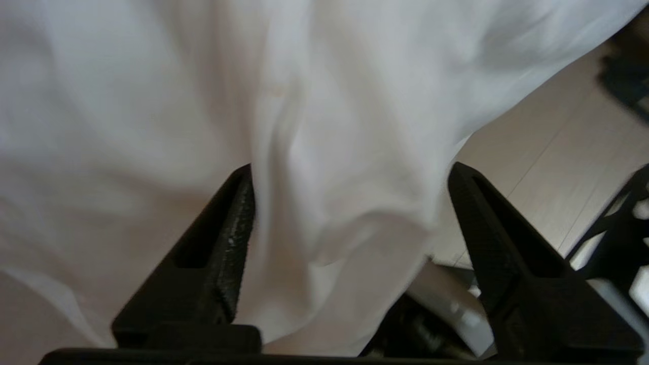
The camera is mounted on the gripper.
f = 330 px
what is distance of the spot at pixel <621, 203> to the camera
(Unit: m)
approximately 0.376 m
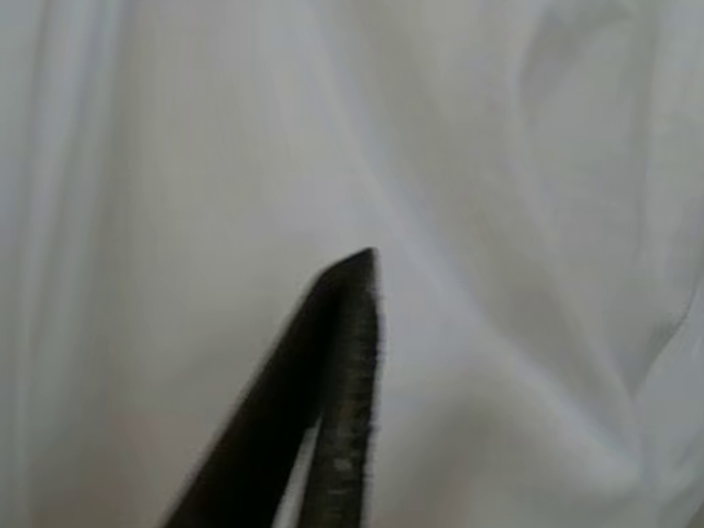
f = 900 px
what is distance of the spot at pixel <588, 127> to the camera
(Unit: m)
approximately 0.225 m
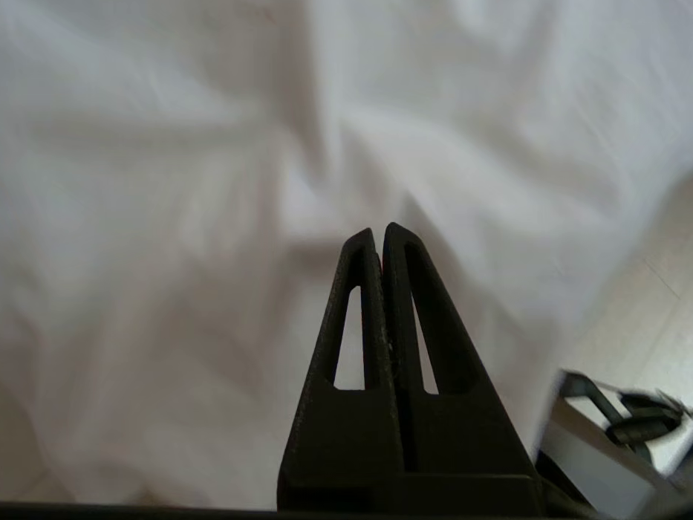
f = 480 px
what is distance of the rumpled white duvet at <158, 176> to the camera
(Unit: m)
approximately 0.149 m
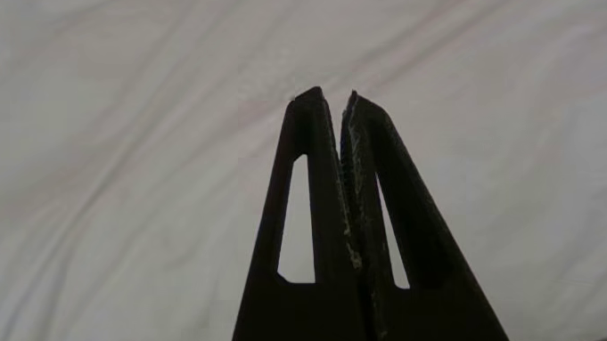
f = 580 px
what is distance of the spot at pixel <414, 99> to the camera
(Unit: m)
approximately 0.508 m
